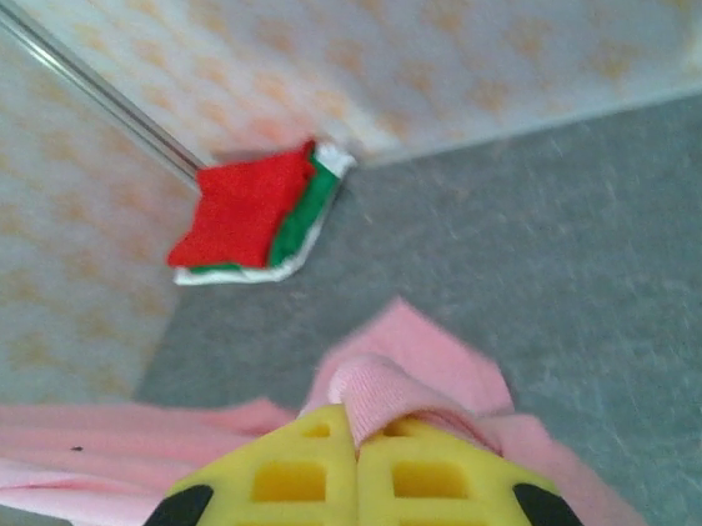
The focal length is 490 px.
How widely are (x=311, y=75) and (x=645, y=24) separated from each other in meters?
0.399

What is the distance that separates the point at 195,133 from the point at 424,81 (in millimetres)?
440

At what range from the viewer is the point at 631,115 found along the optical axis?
19.89 inches

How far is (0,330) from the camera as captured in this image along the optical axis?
690mm

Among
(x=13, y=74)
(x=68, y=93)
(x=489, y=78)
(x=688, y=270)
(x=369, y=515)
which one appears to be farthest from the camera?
(x=68, y=93)

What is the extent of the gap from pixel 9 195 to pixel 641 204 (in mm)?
810

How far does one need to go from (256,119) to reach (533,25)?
440 millimetres

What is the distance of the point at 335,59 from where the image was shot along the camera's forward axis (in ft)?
2.050

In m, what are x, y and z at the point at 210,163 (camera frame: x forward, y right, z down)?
(0.927, -0.267, -0.191)

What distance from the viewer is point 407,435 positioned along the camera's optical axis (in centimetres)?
8.0

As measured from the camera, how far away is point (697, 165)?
434 millimetres

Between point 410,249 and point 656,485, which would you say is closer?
point 656,485

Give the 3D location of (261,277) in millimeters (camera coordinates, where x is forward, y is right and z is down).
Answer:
(731, -133, 22)

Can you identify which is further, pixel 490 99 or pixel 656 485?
pixel 490 99

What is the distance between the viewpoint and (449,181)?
61.3cm

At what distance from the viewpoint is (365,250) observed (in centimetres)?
63.7

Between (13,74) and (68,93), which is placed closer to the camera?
(13,74)

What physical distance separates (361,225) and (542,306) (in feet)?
0.936

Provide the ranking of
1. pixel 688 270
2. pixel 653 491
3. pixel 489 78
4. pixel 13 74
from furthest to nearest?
pixel 13 74 > pixel 489 78 > pixel 688 270 > pixel 653 491

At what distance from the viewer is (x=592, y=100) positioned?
1.797ft

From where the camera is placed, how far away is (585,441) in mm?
375

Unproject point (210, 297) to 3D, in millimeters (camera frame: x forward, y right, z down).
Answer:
(794, -227, 56)

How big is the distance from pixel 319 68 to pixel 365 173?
164 mm
